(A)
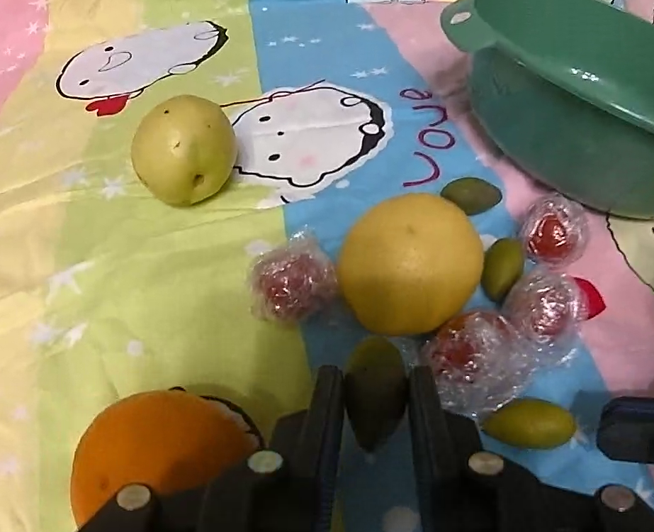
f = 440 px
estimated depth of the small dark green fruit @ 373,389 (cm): 11.4
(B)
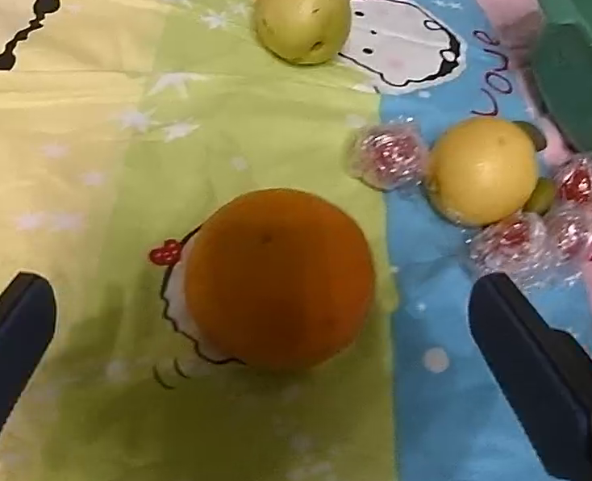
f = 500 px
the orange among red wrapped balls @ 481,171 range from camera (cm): 20.9
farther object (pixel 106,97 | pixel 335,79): pixel 335,79
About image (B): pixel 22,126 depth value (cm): 19.9
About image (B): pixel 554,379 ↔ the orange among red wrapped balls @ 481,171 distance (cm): 14.8
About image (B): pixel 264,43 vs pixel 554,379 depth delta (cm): 18.5
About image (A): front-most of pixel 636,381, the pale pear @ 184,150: pixel 636,381
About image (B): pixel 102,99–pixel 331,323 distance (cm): 15.3
